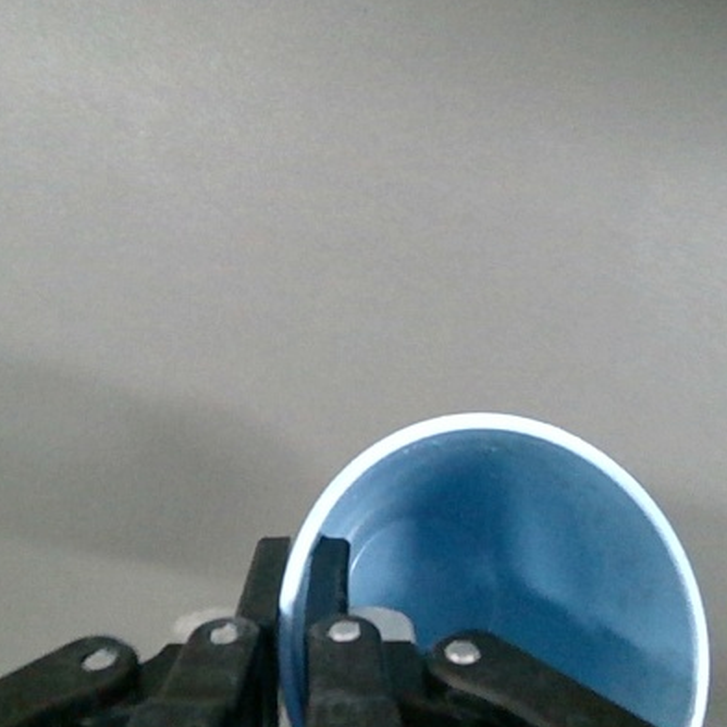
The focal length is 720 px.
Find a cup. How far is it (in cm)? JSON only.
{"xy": [502, 600], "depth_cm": 20.5}
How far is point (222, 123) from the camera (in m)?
0.333
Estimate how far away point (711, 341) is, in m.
0.337
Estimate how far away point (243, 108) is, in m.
0.333
